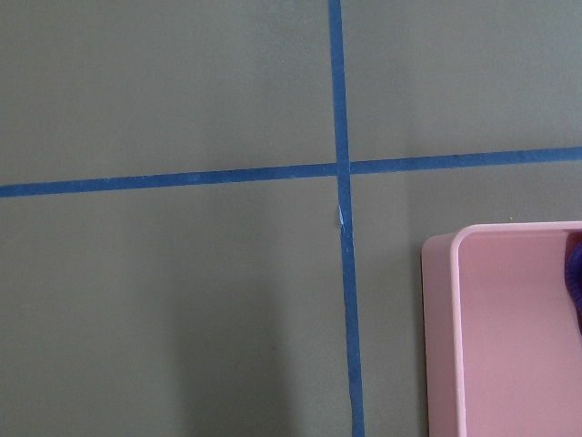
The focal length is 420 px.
Is the spot at pixel (125, 249) more distant from the camera than 80 cm?
no
How much distance separates the camera from the spot at pixel (364, 214), in centimetres? Just the number.
33.3
Say the depth of the spot at pixel (145, 74). Answer in centimetres. Just the number.
34.3
The spot at pixel (515, 174) is how far from the camera, in centimetres? Just the number.
32.7
depth from camera for the spot at pixel (58, 293)
Answer in centimetres. Just the number.
34.6
